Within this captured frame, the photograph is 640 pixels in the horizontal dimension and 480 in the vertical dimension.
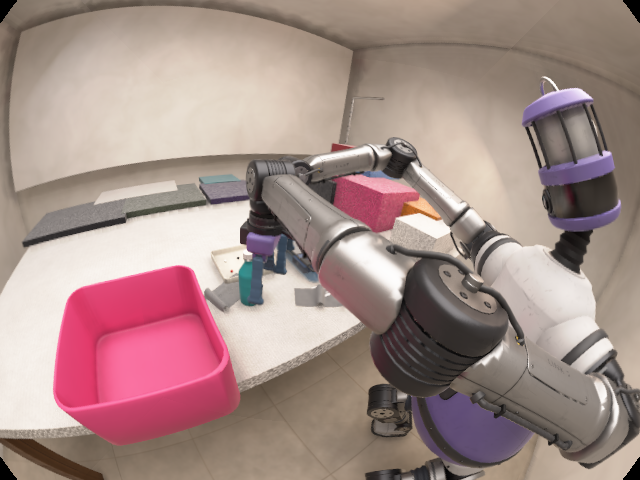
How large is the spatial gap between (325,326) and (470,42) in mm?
2426

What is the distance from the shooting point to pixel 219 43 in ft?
4.298

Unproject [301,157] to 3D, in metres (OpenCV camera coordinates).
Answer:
(-0.220, -0.979, 2.640)

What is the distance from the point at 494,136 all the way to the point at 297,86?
1857 millimetres

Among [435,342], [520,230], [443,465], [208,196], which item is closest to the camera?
[435,342]

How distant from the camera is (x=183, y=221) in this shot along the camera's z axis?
996 mm

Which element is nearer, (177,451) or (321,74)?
(177,451)

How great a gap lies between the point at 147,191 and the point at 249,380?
1.408m

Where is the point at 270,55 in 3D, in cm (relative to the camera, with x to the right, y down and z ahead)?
(-45.1, -168.2, 162.3)

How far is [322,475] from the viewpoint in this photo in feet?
2.080

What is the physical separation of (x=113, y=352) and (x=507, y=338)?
0.683m

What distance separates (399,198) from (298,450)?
134.9cm

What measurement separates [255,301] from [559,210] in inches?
20.99

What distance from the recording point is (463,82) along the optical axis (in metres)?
1.431

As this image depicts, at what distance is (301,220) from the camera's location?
24.7cm

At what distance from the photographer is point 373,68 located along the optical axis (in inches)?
82.57

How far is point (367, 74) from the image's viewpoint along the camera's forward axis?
7.162ft

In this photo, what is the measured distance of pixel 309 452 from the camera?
73.6 cm

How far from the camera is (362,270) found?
0.175 metres

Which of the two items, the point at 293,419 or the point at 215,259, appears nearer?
the point at 215,259

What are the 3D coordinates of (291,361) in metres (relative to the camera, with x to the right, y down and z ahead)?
(-0.065, 0.277, 0.479)

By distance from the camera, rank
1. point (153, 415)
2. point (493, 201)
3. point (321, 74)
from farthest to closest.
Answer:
point (321, 74) > point (493, 201) > point (153, 415)
